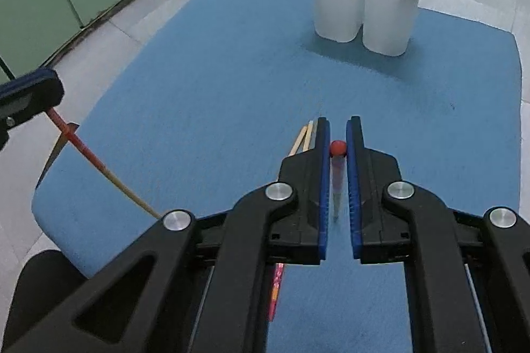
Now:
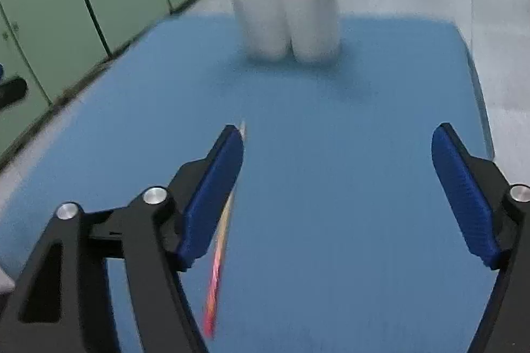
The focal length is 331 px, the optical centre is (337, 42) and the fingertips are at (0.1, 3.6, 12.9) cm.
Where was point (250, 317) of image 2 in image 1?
[310, 302]
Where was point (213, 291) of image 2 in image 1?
[278, 277]
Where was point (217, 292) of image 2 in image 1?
[281, 278]
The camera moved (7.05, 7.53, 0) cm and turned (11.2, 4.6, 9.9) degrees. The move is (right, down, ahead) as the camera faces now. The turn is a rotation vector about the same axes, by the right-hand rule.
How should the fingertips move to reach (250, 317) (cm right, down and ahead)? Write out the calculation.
Match in image 1: (310, 302)
Lens distortion: too large to triangulate
Depth ≈ 18.8 cm
Right of the camera ≈ -6.9 cm
Down from the camera ≈ 22.0 cm
Offset = (right, down, depth) - fingertips = (-6.9, 22.0, 18.8) - (0.1, 3.6, 12.9) = (-7.0, 18.4, 5.9) cm
Would closing now pinch that exact spot? no
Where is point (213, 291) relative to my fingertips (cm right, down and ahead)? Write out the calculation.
Match in image 1: (278, 277)
Lens distortion: large, but it mostly cancels out here
Corrected for the turn = (278, 277) rotated by (-11.2, -4.6, -9.9) degrees = (293, 408)
Disparity in y = 408 - 291 = 117 px
Pixels from centre = 408 - 42 = 366 px
Depth = (focal length * move down - pixels from centre * move ahead) / disparity = (331 * 7.53 - 366 * 0) / 117 = (2492.43 - 0) / 117 = 2492.43 / 117 = 21.3 cm
Right of the camera ≈ -10.9 cm
Down from the camera ≈ 21.9 cm
Offset = (right, down, depth) - fingertips = (-10.9, 21.9, 21.3) - (0.1, 3.6, 12.9) = (-11.0, 18.3, 8.4) cm
Would closing now pinch that exact spot? no
